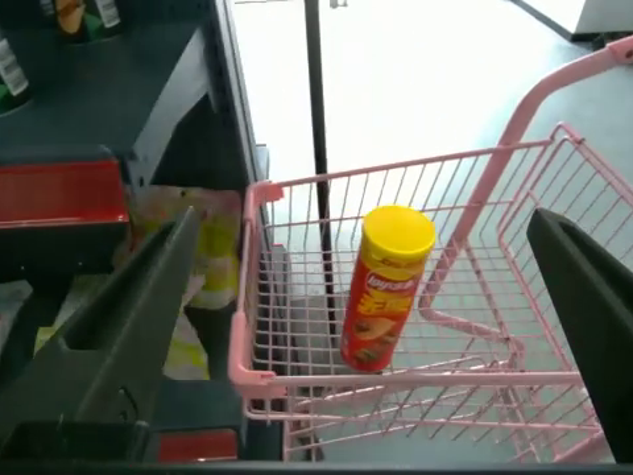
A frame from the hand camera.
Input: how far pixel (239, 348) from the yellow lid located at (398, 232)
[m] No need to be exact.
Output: about 0.19 m
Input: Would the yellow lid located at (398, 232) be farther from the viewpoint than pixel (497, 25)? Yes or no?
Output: no
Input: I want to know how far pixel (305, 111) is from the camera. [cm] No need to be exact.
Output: about 232 cm
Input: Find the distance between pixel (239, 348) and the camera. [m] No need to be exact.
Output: about 0.41 m
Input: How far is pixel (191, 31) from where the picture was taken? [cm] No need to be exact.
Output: about 48 cm
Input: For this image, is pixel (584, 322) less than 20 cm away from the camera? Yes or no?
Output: yes
